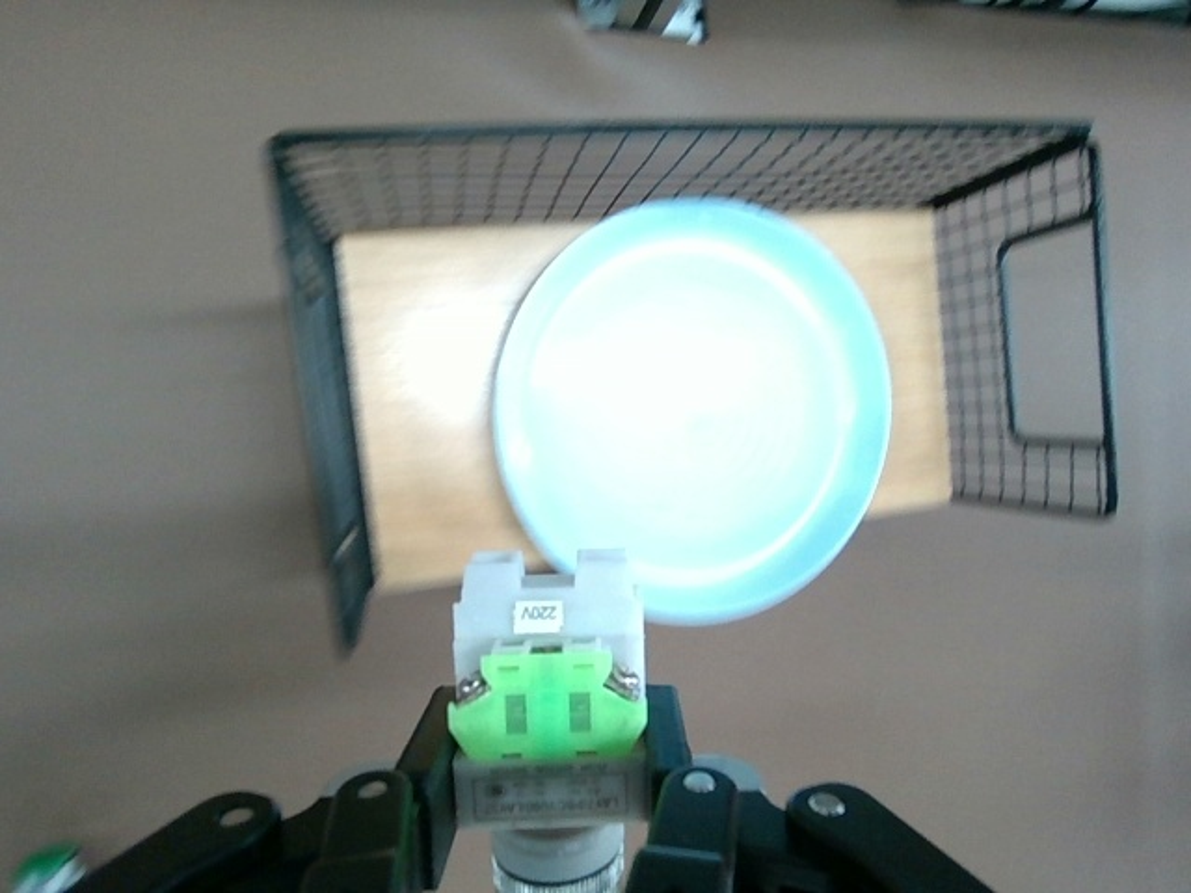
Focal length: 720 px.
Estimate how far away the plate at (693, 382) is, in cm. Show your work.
Real size ≈ 18.4 cm
Opposite edges: (520, 308), (868, 503)
Size in the image = √((868 − 520)² + (503 − 308)²) = 399 px
Depth = focal length × real size ÷ size in the image = 720 × 18.4 ÷ 399 = 33.2 cm
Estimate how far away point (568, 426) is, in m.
0.32
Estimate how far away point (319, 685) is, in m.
0.46
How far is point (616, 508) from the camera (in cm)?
32.6
